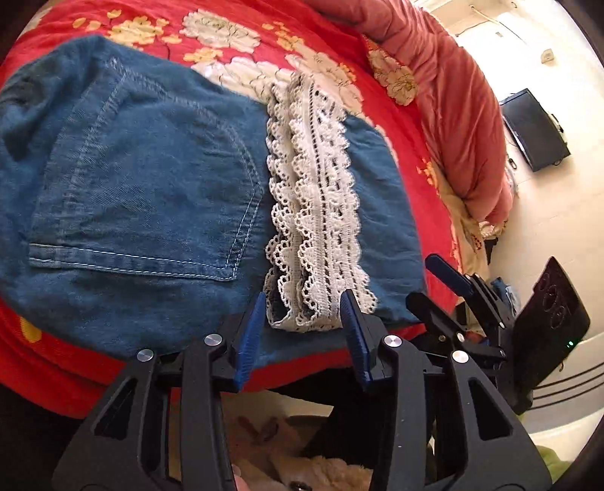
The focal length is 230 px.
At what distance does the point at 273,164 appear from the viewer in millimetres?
138

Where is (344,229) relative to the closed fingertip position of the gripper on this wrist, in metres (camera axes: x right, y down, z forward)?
(0.029, -0.043, 0.023)

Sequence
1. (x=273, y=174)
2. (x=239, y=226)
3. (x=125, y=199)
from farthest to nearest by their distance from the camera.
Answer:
(x=273, y=174)
(x=239, y=226)
(x=125, y=199)

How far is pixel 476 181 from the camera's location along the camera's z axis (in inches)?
21.31

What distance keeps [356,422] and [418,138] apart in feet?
1.956

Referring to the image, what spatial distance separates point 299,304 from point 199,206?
71mm

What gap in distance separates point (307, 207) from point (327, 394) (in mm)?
350

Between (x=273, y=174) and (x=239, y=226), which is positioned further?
(x=273, y=174)

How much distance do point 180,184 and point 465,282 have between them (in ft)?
0.776

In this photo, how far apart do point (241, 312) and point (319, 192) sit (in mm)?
85

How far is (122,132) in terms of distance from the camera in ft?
0.213

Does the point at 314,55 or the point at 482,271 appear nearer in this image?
the point at 314,55

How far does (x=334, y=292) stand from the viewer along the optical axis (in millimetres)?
132

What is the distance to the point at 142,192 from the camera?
0.233 ft

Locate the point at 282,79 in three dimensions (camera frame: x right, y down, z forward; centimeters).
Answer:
(-2.0, -18.4, 21.7)

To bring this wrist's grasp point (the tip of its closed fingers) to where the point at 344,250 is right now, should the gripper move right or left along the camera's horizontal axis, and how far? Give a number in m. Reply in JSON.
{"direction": "right", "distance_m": 0.029}

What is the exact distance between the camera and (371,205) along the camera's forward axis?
0.194 meters

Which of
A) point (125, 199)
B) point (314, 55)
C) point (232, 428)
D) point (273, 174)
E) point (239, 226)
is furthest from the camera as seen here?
point (232, 428)

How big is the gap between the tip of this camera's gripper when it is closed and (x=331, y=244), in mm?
39

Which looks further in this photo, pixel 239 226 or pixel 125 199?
pixel 239 226

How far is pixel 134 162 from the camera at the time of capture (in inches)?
2.72

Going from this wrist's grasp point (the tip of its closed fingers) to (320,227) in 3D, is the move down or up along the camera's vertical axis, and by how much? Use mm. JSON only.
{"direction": "up", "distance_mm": 43}

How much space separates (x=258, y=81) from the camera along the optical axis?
0.189 m

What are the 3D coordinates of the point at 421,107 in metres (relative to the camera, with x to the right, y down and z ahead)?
(0.340, -0.378, 0.510)

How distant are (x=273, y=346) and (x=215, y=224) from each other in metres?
0.070

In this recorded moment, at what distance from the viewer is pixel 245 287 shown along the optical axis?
0.111 metres

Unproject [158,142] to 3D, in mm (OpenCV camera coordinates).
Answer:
(-62, -43, 81)
